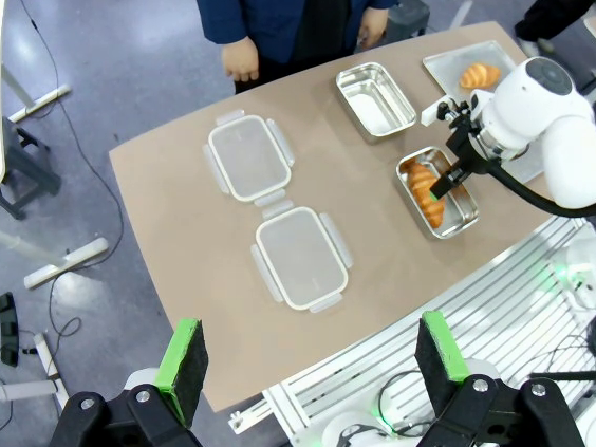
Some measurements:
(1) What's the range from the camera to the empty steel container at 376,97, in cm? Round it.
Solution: Estimated at 87 cm.
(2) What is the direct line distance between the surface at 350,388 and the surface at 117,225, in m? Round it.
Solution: Estimated: 1.33 m.
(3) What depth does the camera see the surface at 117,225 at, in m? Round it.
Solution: It's 1.65 m away.
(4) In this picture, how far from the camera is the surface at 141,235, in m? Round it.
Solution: Close to 0.74 m.
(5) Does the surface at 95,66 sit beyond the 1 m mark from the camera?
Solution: Yep.
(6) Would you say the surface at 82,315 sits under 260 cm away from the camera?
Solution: Yep.
